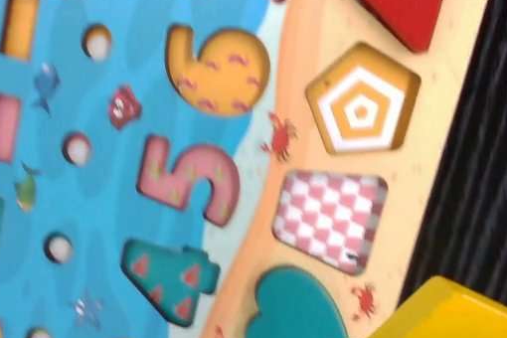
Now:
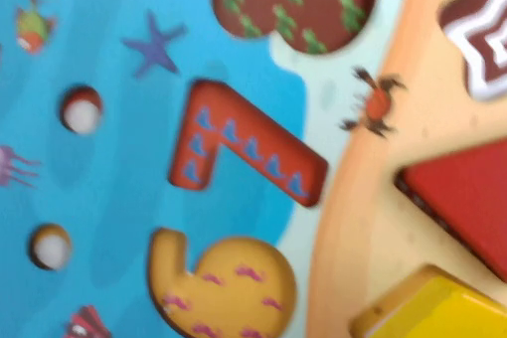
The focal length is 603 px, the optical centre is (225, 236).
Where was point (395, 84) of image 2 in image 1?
out of view
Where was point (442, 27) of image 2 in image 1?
out of view
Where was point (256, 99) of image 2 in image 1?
out of view
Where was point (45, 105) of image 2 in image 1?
out of view
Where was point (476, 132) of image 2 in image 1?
out of view
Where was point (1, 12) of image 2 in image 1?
out of view
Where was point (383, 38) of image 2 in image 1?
out of view
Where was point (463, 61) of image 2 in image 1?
out of view
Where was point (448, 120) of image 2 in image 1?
out of view
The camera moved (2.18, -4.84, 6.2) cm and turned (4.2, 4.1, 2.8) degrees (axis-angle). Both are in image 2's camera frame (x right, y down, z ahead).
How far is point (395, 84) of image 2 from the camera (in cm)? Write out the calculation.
Same point in image 1: out of view, so can't triangulate
Estimated depth ≈ 13.6 cm
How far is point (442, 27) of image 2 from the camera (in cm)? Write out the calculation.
Same point in image 1: out of view, so can't triangulate
Estimated depth ≈ 13.4 cm
